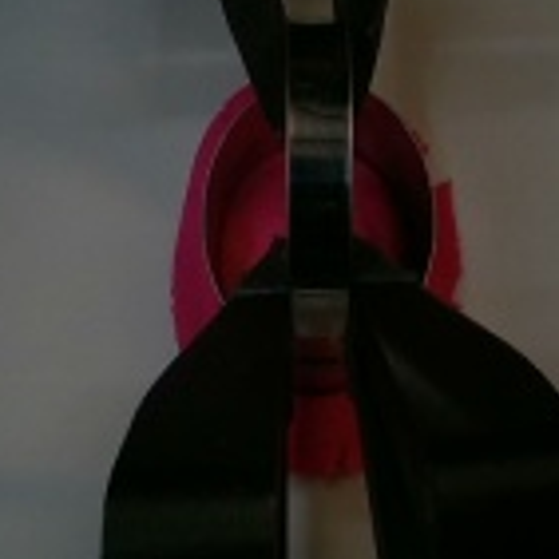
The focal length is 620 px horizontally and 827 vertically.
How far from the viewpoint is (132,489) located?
0.076 metres

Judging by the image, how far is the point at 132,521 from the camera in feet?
0.241

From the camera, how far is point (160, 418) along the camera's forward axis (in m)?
0.088

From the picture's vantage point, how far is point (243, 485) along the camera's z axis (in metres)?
0.076

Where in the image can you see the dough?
[192, 247]

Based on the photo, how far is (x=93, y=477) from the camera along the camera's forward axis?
0.159 meters
